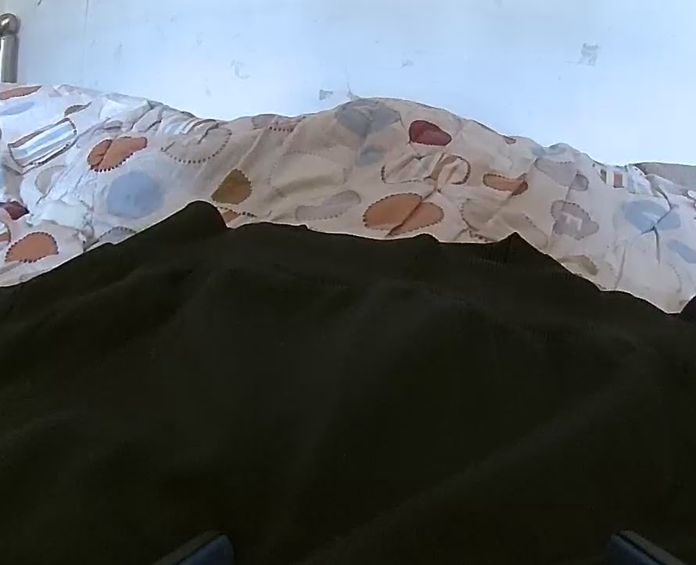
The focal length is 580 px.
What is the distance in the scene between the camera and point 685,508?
5.94 inches

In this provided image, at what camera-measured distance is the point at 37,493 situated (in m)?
0.158

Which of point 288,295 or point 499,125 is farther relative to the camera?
point 499,125

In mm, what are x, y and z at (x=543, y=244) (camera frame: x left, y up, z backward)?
(-147, 33, -425)

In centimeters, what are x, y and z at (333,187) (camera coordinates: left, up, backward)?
(1.3, 8.2, -49.2)

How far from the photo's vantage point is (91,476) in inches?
6.44

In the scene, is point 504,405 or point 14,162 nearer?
point 504,405

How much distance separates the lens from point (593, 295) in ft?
0.989

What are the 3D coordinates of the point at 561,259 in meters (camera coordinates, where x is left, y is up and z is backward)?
(-0.154, 0.020, -0.404)

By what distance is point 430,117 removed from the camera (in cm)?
59.2

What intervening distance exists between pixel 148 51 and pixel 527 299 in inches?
59.20

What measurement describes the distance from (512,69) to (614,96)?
23.9 centimetres

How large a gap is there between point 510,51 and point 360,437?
1.260 metres

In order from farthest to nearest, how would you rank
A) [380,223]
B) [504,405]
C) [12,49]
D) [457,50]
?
1. [12,49]
2. [457,50]
3. [380,223]
4. [504,405]

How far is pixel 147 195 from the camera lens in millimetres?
491

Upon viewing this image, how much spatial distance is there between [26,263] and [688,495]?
1.502 ft

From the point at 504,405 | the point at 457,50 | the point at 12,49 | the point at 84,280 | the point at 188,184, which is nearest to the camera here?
the point at 504,405

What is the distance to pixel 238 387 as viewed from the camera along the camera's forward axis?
20.7 cm

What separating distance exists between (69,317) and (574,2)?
50.58 inches

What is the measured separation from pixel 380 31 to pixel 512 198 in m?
0.987

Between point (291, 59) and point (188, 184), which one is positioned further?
point (291, 59)

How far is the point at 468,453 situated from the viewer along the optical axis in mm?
175

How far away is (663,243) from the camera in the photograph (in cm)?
43.9
